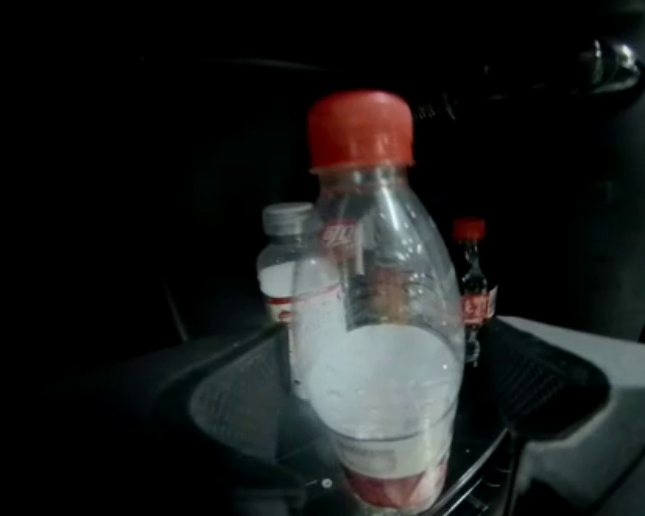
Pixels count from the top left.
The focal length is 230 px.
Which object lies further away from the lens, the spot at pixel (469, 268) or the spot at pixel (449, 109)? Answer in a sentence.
The spot at pixel (469, 268) is deeper.

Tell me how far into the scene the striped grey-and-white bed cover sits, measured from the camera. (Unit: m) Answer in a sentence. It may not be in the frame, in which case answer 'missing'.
missing

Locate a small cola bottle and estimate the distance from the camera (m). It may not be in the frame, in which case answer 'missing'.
(474, 282), 0.181 m

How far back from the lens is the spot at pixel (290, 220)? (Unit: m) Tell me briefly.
Maybe 0.181 m.

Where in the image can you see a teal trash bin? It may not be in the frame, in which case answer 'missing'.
missing

